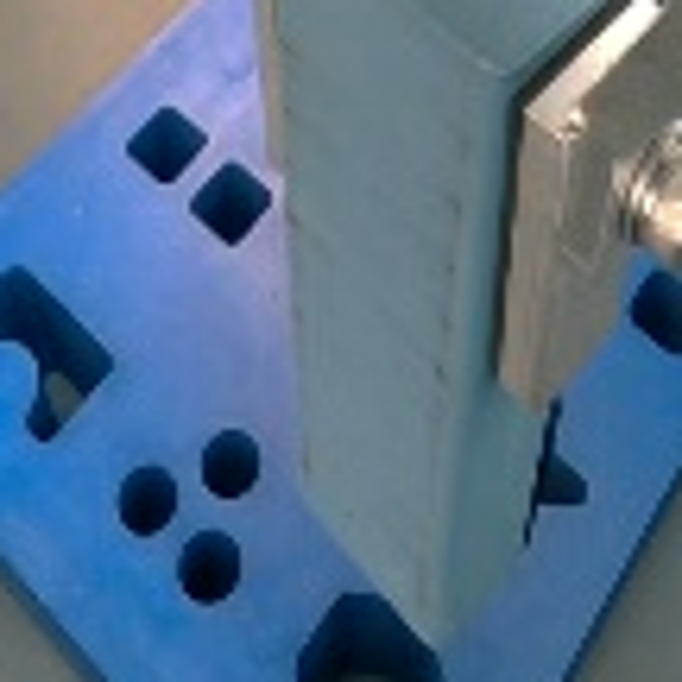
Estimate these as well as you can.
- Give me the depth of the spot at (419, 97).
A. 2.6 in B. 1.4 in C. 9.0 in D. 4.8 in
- D.
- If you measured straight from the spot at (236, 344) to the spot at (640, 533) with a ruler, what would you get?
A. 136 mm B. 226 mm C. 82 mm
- A.
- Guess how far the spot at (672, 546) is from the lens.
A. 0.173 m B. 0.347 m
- B.
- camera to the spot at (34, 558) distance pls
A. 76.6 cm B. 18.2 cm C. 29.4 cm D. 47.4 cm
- C.
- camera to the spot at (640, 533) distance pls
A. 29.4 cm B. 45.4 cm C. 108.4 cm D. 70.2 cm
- A.
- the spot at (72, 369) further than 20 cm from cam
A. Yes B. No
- A.
